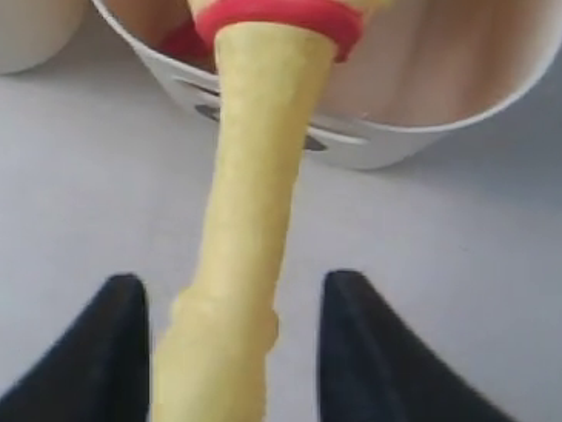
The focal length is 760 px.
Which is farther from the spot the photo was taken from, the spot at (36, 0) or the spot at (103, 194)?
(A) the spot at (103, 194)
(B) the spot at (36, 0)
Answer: A
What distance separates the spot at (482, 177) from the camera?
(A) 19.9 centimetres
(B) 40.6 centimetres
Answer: B
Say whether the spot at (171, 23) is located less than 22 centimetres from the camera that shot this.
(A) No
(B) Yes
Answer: A
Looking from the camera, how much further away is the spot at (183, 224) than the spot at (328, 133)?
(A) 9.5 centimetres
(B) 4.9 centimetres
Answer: A
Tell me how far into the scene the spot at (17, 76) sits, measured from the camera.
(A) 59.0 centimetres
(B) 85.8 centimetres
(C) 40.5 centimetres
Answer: C
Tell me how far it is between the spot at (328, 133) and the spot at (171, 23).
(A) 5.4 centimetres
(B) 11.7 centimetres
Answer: B
